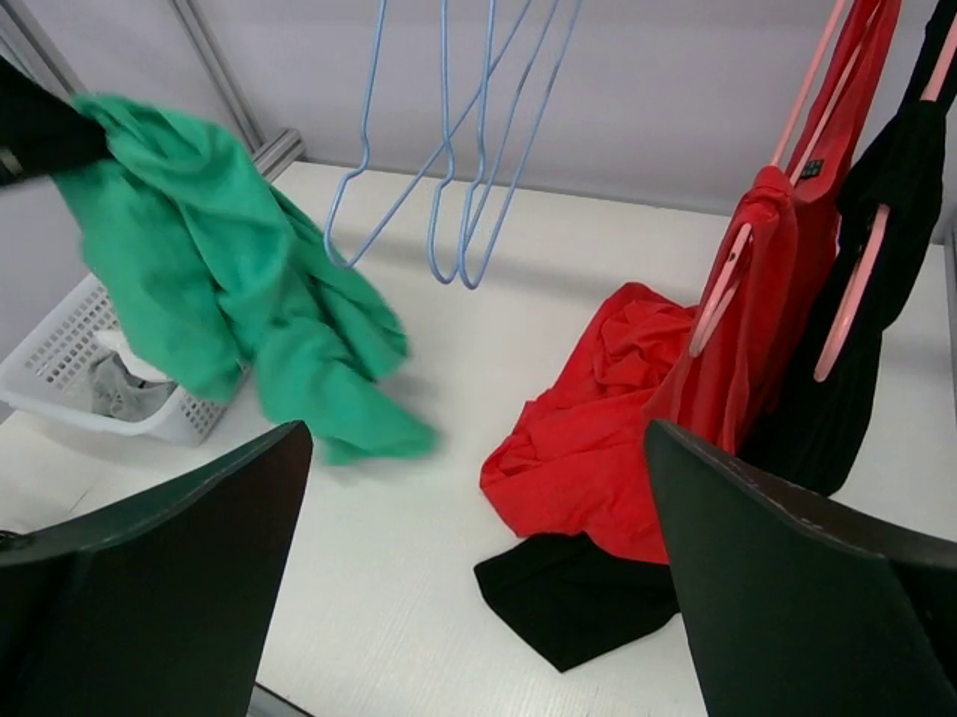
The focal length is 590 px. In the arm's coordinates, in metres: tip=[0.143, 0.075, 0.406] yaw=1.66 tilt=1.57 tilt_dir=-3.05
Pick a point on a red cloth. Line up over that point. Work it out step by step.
Red cloth: at (570, 471)
Spot straight below the gripper: (563, 705)
Gap right in the picture ~ 0.024 m
Gap up in the picture ~ 0.183 m
Picture right, in the arm's axes = (cos(yaw), sin(yaw)) = (cos(1.66), sin(1.66)) = (-0.089, 0.996)
Picture up, in the arm's axes = (-sin(yaw), cos(yaw)) = (-0.996, -0.089)
Move = gap right * picture right + gap up * picture up = 0.024 * (-0.089, 0.996) + 0.183 * (-0.996, -0.089) = (-0.184, 0.008) m
Goal = tip + move = (0.143, 0.075) + (-0.184, 0.008) = (-0.041, 0.083) m
Length of the move = sqrt((-0.184)**2 + 0.008**2) = 0.184 m
Lined up before moving (within 0.02 m)? 0.184 >= 0.02, so no
